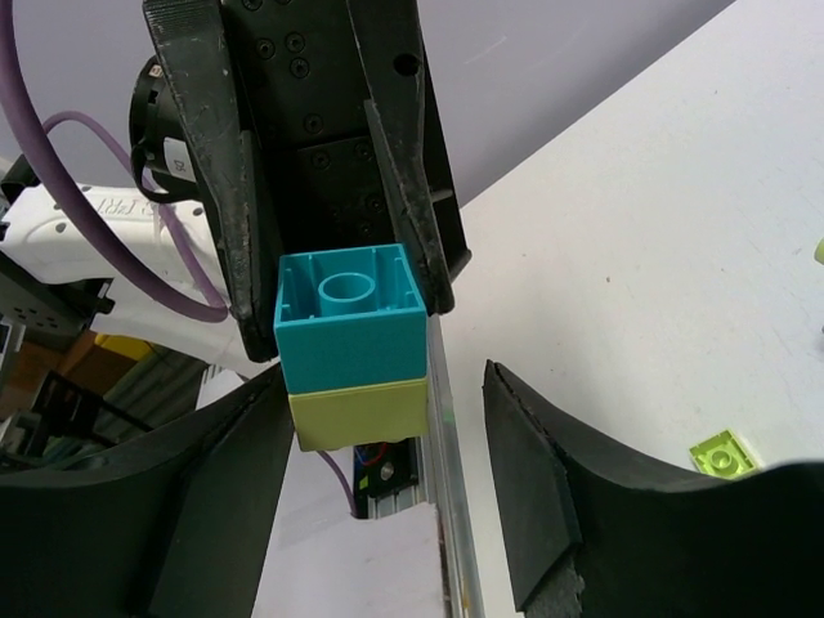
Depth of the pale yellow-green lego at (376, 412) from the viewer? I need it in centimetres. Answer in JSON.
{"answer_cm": 12.4}

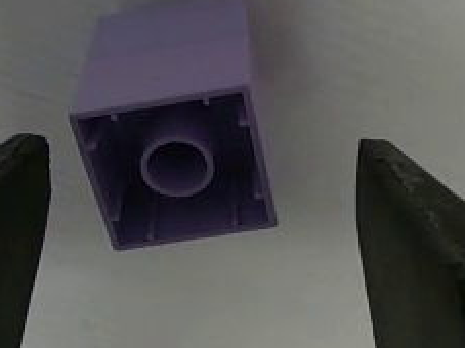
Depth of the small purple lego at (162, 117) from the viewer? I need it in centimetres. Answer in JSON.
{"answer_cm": 14.6}

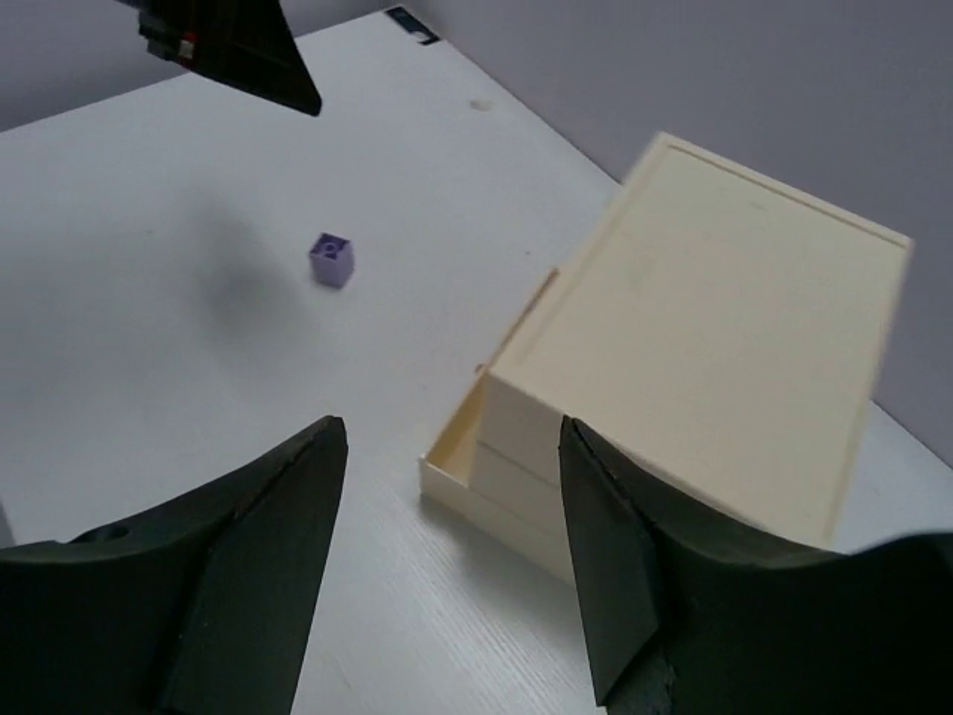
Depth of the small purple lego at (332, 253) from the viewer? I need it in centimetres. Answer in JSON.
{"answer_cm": 57.4}

